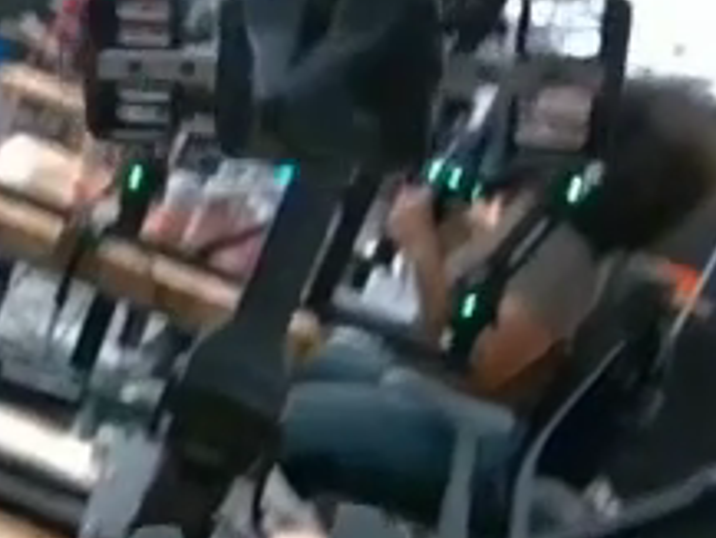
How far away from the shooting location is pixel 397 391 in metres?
2.186

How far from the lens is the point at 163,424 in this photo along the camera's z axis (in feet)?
2.364

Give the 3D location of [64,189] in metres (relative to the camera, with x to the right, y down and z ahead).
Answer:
(-0.566, -0.158, 2.042)

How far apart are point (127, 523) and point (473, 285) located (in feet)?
4.282

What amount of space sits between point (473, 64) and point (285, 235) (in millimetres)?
367

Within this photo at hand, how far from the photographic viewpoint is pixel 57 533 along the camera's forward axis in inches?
28.42

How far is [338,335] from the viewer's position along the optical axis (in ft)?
7.240

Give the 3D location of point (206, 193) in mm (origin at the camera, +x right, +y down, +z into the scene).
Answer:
(-294, -146, 2080)

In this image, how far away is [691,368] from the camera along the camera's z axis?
433.7 cm

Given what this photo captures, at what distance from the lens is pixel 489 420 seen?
2.122 meters

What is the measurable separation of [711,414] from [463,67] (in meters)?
3.922

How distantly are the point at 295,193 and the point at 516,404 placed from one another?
1.498 m

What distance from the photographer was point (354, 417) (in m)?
2.140

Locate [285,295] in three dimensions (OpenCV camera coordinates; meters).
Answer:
(-0.050, 0.018, 0.736)

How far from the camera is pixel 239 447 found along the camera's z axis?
70.7cm

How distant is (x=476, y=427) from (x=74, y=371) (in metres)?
1.217

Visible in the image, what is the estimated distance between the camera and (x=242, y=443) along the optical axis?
27.78 inches
